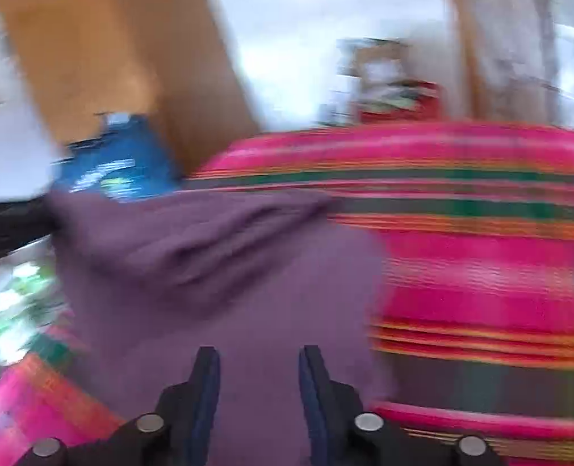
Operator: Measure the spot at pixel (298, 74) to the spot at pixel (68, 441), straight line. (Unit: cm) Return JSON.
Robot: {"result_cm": 147.4}
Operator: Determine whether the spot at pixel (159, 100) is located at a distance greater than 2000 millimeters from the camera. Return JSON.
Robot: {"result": false}
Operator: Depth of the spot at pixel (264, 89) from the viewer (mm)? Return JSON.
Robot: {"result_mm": 1492}
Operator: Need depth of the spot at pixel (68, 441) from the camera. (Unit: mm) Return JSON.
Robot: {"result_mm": 211}
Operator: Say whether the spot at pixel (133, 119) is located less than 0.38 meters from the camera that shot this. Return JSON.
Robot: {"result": false}
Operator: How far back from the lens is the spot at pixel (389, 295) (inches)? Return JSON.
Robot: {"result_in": 10.1}
